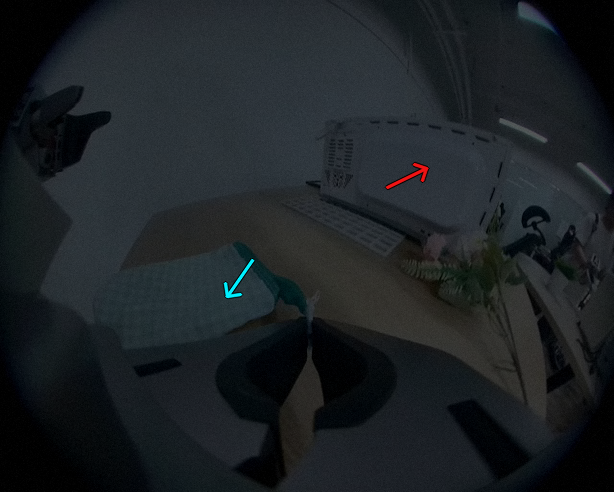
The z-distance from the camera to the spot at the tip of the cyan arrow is 14.0 cm.
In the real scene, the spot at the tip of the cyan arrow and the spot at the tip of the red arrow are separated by 37.2 cm, point to point.
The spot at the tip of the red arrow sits 20.8 cm from the camera.
